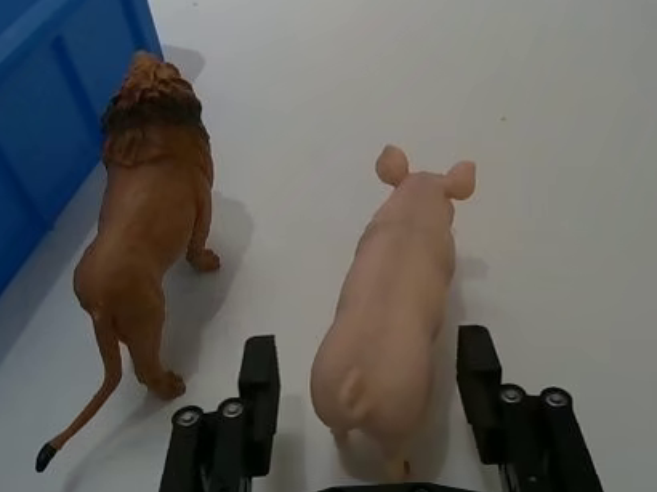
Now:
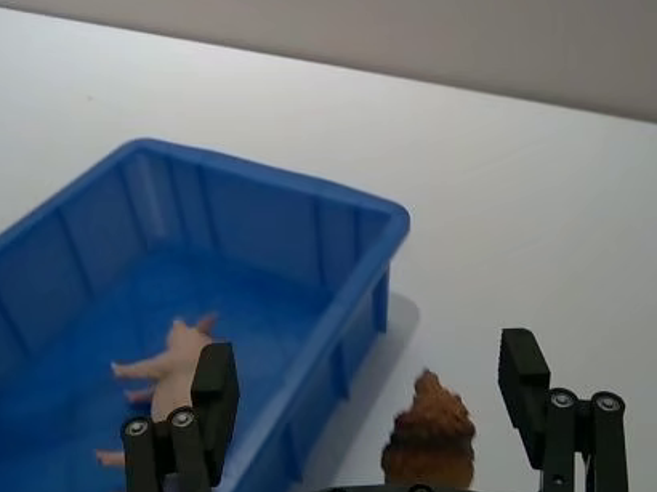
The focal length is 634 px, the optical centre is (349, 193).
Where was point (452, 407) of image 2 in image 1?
[162, 70]
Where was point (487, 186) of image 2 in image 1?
out of view
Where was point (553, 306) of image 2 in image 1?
[352, 33]
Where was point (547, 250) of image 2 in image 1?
out of view
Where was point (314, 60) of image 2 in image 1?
out of view
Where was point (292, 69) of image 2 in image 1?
out of view
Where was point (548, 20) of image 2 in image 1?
out of view
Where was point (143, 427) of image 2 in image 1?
on the gripper
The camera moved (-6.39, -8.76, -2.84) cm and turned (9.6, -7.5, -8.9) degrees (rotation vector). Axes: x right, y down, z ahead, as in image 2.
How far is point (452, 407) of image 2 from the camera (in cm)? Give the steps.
In image 1: (162, 70)
Lens distortion: small
Corrected for the turn = (162, 70) rotated by (-9.6, 7.5, 8.9) degrees = (264, 160)
Shift in y = 160 − 407 = -247 px
Pixels from centre = 160 − 193 = -33 px
Depth = (focal length × move down − pixels from centre × move ahead) / shift = (634 × (-8.76) − (-33) × (-2.84)) / (-247) = (-5553.84 − 93.72) / (-247) = -5647.56 / (-247) = 22.9 cm
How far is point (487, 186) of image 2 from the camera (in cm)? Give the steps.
In image 1: out of view, so can't triangulate
Estimated depth ≈ 45.4 cm
